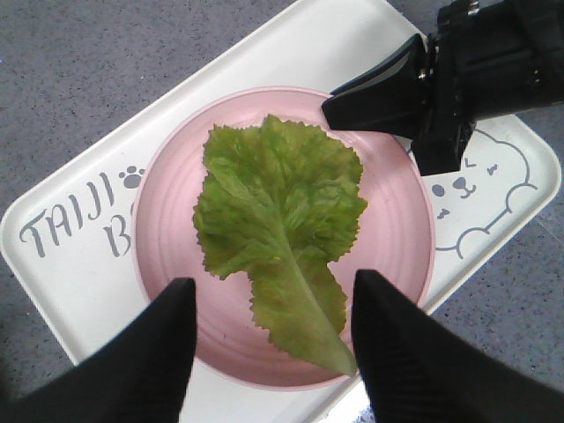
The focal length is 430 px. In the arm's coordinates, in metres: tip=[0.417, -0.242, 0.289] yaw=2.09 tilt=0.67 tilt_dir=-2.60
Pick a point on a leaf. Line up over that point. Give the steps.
Leaf: pixel (278, 207)
Where the gripper would land: (270, 312)
Gap right in the picture ≈ 0.005 m
Gap up in the picture ≈ 0.057 m
Picture right, in the arm's axes = (cos(yaw), sin(yaw)) = (cos(2.09), sin(2.09)) = (-0.496, 0.868)
Picture up, in the arm's axes = (-sin(yaw), cos(yaw)) = (-0.868, -0.496)
Move = gap right × picture right + gap up × picture up = 0.005 × (-0.496, 0.868) + 0.057 × (-0.868, -0.496) = (-0.052, -0.024) m
New position = tip + move = (0.417, -0.242) + (-0.052, -0.024) = (0.365, -0.266) m
Distance to move = √((-0.052)² + (-0.024)²) = 0.057 m
Lined up already (within 0.02 m)? 0.057 ≥ 0.02, so no
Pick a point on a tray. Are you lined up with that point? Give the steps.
Tray: pixel (67, 229)
Where the gripper would land: (270, 312)
Gap right in the picture ≈ -0.158 m
Gap up in the picture ≈ 0.064 m
Picture right, in the arm's axes = (cos(yaw), sin(yaw)) = (cos(2.09), sin(2.09)) = (-0.496, 0.868)
Picture up, in the arm's axes = (-sin(yaw), cos(yaw)) = (-0.868, -0.496)
Move = gap right × picture right + gap up × picture up = -0.158 × (-0.496, 0.868) + 0.064 × (-0.868, -0.496) = (0.023, -0.169) m
New position = tip + move = (0.417, -0.242) + (0.023, -0.169) = (0.440, -0.411) m
Distance to move = √(0.023² + (-0.169)²) = 0.171 m
Lined up (within 0.02 m)? 0.171 ≥ 0.02, so no
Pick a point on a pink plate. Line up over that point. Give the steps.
Pink plate: pixel (394, 244)
Where the gripper would land: (270, 312)
Gap right in the picture ≈ 0.090 m
Gap up in the picture ≈ 0.049 m
Picture right, in the arm's axes = (cos(yaw), sin(yaw)) = (cos(2.09), sin(2.09)) = (-0.496, 0.868)
Picture up, in the arm's axes = (-sin(yaw), cos(yaw)) = (-0.868, -0.496)
Move = gap right × picture right + gap up × picture up = 0.090 × (-0.496, 0.868) + 0.049 × (-0.868, -0.496) = (-0.087, 0.054) m
New position = tip + move = (0.417, -0.242) + (-0.087, 0.054) = (0.330, -0.188) m
Distance to move = √((-0.087)² + 0.054²) = 0.102 m
Lined up already (within 0.02 m)? 0.102 ≥ 0.02, so no
